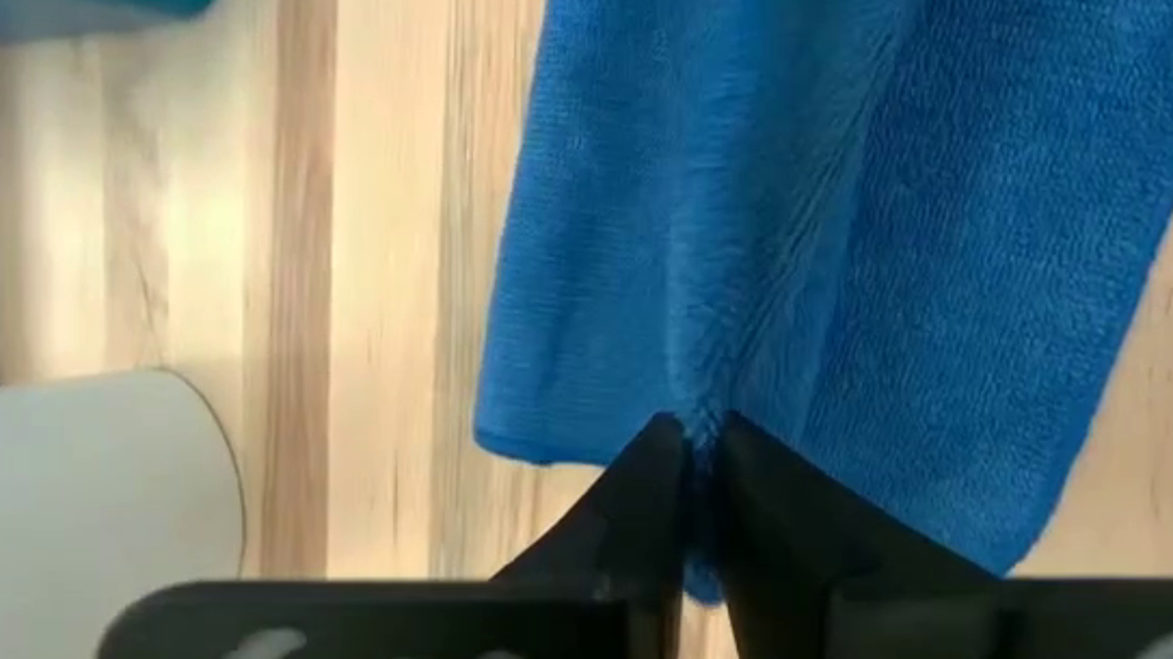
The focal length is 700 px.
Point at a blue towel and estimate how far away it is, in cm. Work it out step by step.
Location: (869, 119)
Opposite edges: (533, 103), (1155, 250)
Apparent size = √((1155 - 533)² + (250 - 103)²) = 639 px
Real size ≈ 12.9 cm
Depth = focal length · real size / apparent size = 700 · 12.9 / 639 = 14.1 cm
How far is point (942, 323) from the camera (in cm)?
13.6
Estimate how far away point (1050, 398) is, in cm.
13.1
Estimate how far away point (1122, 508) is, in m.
0.131
